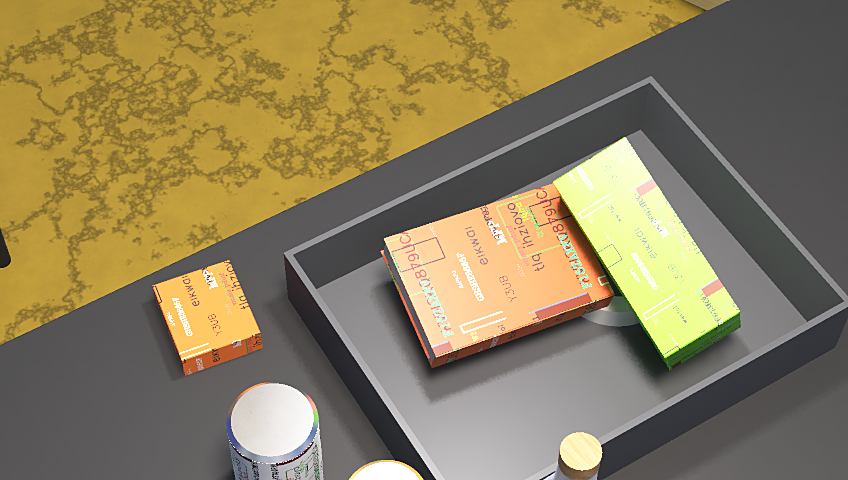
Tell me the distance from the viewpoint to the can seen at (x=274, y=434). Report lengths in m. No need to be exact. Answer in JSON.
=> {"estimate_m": 1.3}
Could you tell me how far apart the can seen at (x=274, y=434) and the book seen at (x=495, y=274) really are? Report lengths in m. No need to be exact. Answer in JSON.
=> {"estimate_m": 0.3}
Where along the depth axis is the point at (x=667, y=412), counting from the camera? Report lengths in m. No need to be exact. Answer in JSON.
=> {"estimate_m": 1.4}
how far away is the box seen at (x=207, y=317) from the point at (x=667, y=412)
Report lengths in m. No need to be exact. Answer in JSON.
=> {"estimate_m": 0.4}
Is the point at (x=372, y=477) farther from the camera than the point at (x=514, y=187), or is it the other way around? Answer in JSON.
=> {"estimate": "point at (x=514, y=187)"}
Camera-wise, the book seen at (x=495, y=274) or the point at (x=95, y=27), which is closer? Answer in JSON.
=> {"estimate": "book seen at (x=495, y=274)"}
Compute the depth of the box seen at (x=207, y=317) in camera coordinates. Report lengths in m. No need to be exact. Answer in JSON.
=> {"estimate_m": 1.4}
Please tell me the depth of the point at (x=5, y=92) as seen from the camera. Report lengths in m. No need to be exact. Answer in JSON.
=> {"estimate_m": 2.7}
